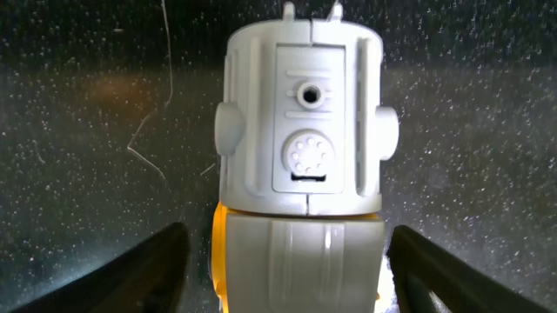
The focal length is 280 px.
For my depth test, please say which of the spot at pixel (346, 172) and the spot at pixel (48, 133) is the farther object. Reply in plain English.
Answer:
The spot at pixel (48, 133) sits farther back.
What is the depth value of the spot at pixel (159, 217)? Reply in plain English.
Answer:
The spot at pixel (159, 217) sits about 13.4 centimeters away.
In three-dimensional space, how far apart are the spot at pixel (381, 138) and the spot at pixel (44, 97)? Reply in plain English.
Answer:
approx 15.6 centimeters
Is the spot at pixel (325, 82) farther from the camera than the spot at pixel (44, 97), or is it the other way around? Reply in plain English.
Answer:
That would be the spot at pixel (44, 97).
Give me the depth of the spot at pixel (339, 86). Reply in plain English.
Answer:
6.9 centimeters from the camera.
